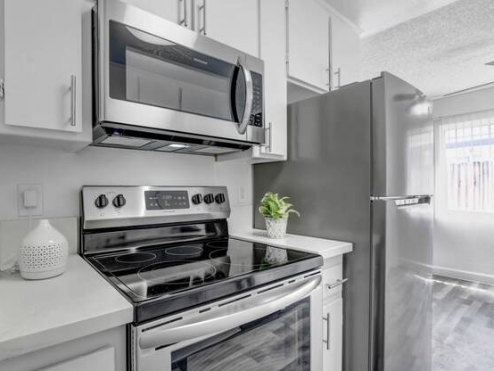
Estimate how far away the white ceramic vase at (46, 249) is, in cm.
91.7
